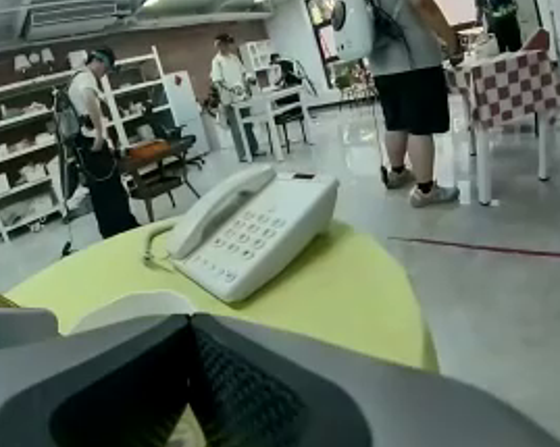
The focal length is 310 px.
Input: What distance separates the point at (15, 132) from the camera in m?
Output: 2.61 m.
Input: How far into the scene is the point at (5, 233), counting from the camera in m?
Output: 2.61 m.
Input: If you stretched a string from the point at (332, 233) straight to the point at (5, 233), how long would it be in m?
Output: 3.72 m.
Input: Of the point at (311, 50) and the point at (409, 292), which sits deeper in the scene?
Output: The point at (311, 50).
